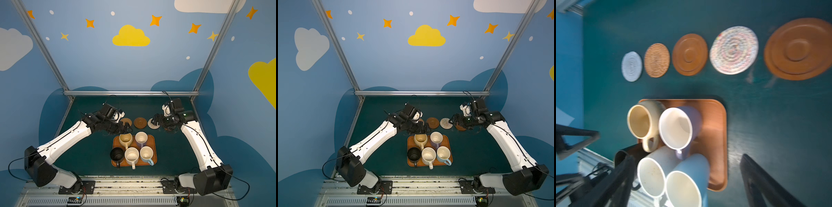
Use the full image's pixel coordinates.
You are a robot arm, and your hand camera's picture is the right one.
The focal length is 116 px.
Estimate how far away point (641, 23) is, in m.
0.42
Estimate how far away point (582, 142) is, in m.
0.23
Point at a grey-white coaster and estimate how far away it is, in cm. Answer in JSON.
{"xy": [631, 66], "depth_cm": 44.3}
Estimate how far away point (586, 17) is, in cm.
59.7
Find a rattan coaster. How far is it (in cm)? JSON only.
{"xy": [656, 60], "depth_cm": 38.8}
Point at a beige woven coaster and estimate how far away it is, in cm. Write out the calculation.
Location: (733, 49)
Endpoints: (719, 34), (750, 66)
Apparent size = sqrt((750 - 719)**2 + (66 - 34)**2) = 45 px
True size ~ 10.5 cm
Distance from the camera = focal length * true size / apparent size = 116 * 10.5 / 45 = 27.1 cm
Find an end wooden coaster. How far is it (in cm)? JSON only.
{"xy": [802, 48], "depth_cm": 22.4}
